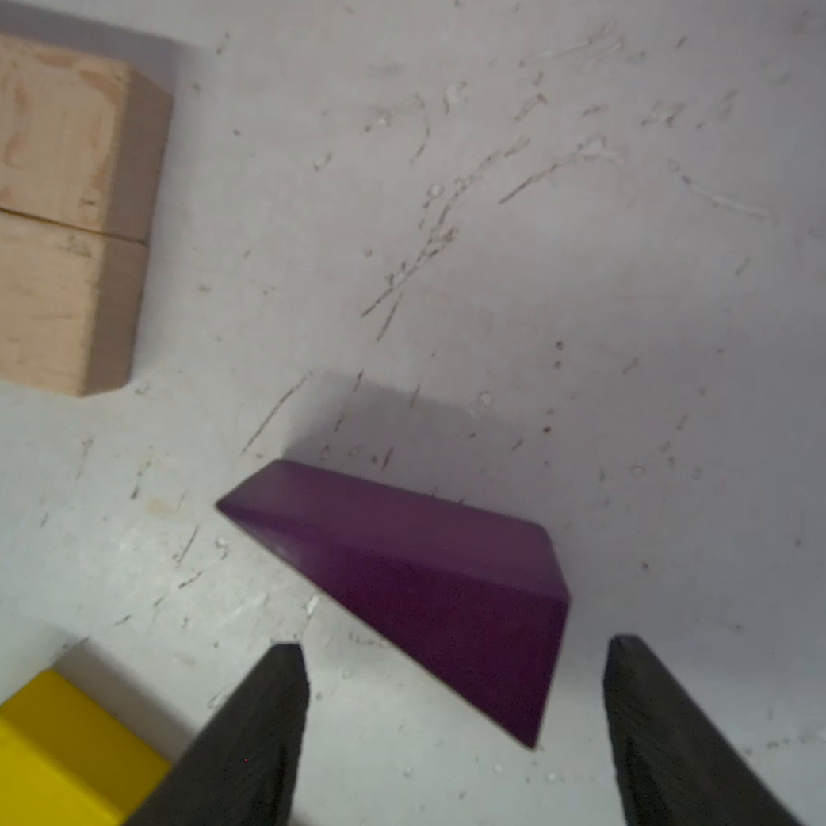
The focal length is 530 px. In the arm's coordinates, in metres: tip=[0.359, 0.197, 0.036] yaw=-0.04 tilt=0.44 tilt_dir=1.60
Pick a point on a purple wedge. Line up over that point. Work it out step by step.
Purple wedge: at (422, 583)
Spot straight below the gripper: (454, 672)
Offset right in the picture ≈ -0.005 m
Offset up in the picture ≈ 0.019 m
Picture right, in the arm's axes = (cos(yaw), sin(yaw)) = (cos(-0.04), sin(-0.04)) = (0.999, -0.040)
Picture up, in the arm's axes = (-sin(yaw), cos(yaw)) = (0.040, 0.999)
Move = offset right × picture right + offset up × picture up = -0.005 × (0.999, -0.040) + 0.019 × (0.040, 0.999) = (-0.004, 0.019) m
New position = tip + move = (0.359, 0.197) + (-0.004, 0.019) = (0.355, 0.216) m
Length of the move = √((-0.004)² + 0.019²) = 0.019 m
Lined up already (within 0.02 m)? 0.019 < 0.02, so yes
